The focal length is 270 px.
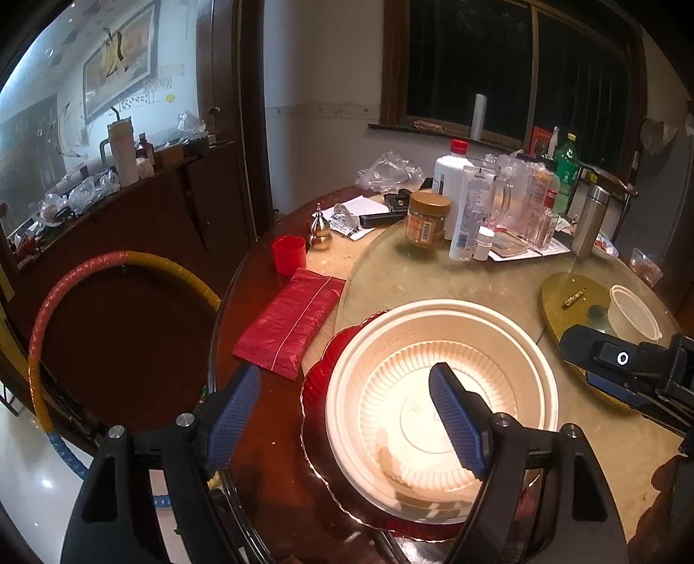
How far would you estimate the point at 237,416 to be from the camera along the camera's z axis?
8.6 cm

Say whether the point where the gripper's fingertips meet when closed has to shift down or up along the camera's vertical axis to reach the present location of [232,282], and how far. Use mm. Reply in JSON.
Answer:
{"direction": "up", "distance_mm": 52}

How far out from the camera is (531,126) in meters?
1.082

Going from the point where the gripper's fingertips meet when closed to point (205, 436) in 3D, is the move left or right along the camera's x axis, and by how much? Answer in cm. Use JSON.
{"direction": "left", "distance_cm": 4.2}

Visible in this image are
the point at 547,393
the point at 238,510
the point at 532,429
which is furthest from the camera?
the point at 238,510

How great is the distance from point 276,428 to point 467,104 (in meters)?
1.787

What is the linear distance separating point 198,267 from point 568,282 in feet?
4.196

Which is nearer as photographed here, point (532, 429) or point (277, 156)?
point (532, 429)

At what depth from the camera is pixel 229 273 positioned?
133.2 cm

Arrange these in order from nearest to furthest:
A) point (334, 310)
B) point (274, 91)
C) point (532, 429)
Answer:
point (532, 429) → point (334, 310) → point (274, 91)

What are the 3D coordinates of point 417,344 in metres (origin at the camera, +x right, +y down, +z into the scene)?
(0.054, 0.037, 0.189)

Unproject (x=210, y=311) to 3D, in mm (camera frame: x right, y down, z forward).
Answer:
(-573, 78, 1045)

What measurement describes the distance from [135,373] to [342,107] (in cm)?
169.5

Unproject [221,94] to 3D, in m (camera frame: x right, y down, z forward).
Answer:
(-0.627, -1.017, 0.981)

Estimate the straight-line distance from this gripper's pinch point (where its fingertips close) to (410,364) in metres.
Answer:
0.079

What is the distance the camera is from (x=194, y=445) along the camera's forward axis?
2.46 inches

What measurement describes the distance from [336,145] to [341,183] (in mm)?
260

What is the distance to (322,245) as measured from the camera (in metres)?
0.469

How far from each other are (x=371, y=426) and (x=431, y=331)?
8.0 centimetres

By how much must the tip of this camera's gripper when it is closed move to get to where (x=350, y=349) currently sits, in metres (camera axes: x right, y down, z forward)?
(0.004, 0.001, 0.039)

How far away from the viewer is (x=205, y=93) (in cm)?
96.0

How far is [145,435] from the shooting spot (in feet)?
0.203

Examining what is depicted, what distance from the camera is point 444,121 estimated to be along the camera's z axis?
130.3 cm

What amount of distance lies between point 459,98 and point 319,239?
1494 mm

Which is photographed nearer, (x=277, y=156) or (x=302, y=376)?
(x=302, y=376)

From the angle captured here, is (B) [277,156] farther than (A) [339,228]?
Yes

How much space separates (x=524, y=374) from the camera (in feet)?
0.484
